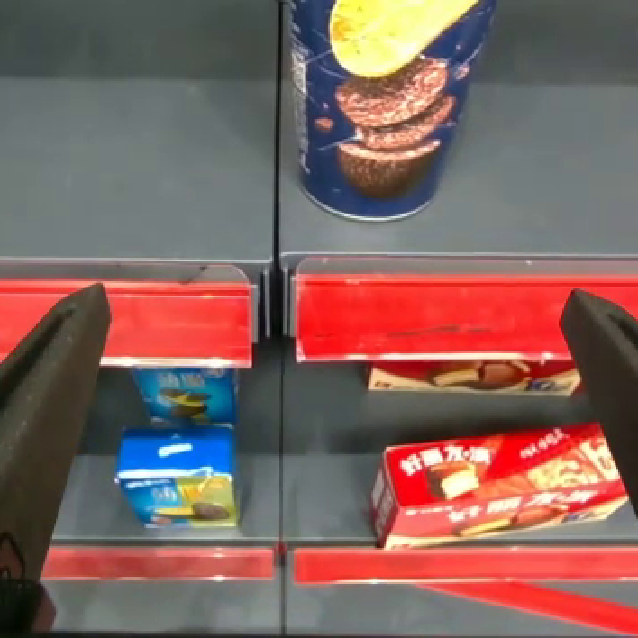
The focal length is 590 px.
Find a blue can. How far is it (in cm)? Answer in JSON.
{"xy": [382, 53], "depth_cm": 20.1}
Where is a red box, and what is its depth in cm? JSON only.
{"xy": [474, 487], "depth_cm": 48.9}
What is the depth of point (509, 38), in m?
0.35
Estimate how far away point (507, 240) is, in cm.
25.6
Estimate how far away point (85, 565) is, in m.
0.57
